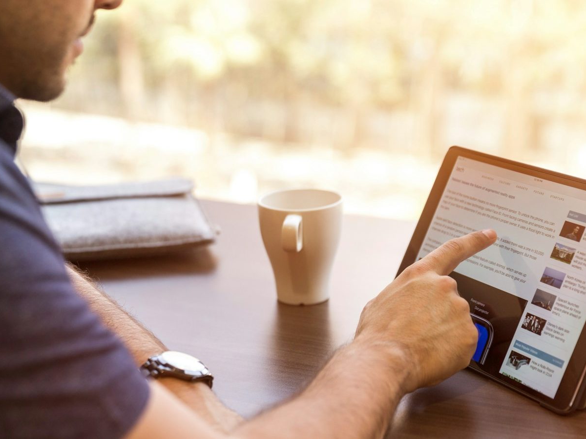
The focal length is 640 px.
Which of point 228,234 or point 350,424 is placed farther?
point 228,234

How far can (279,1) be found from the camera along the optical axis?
4.05m

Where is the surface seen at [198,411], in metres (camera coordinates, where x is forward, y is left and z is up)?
(0.64, 0.09, -0.19)

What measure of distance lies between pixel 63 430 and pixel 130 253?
65 cm

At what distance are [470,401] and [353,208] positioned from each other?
139 inches

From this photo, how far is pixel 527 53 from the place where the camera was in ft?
12.2

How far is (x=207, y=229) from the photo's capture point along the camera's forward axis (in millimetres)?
1095

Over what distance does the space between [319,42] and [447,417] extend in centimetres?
375

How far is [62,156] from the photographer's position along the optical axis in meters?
4.79

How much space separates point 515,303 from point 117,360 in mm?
457

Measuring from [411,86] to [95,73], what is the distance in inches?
88.5

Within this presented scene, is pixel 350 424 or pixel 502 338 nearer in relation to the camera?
pixel 350 424

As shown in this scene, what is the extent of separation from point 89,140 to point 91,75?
49 cm

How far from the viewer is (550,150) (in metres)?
3.96

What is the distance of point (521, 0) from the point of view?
3.57 meters

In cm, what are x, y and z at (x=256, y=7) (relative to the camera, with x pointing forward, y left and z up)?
(409, 24, 135)

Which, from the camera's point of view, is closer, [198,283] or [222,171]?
[198,283]

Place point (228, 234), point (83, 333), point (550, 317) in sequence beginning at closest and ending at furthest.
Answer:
point (83, 333) → point (550, 317) → point (228, 234)

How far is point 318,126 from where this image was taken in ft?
14.7

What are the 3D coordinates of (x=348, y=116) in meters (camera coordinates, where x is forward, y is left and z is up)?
(4.36, -0.37, 0.70)

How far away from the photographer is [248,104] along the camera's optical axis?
4.55 metres

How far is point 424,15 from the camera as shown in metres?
3.92

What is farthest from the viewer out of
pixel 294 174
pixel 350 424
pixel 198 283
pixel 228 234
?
pixel 294 174
